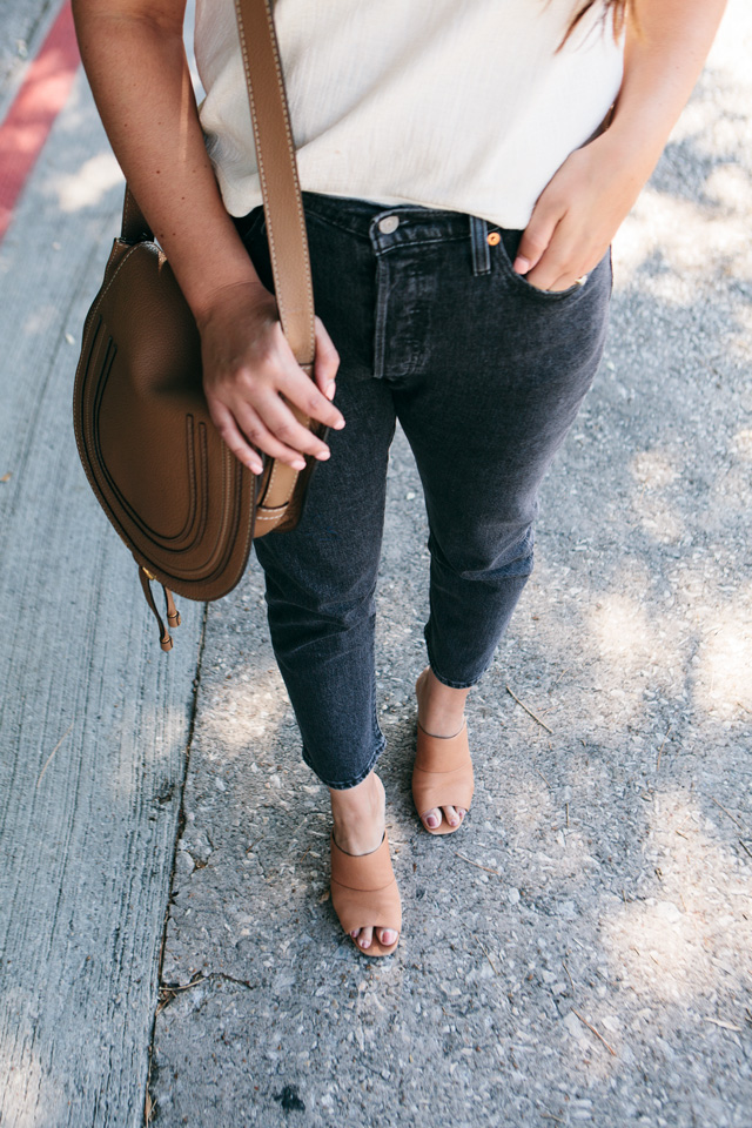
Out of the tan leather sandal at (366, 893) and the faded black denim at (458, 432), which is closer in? the faded black denim
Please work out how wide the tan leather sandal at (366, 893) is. approx. 0.083 m
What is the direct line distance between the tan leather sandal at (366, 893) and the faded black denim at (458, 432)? approx. 0.632 m
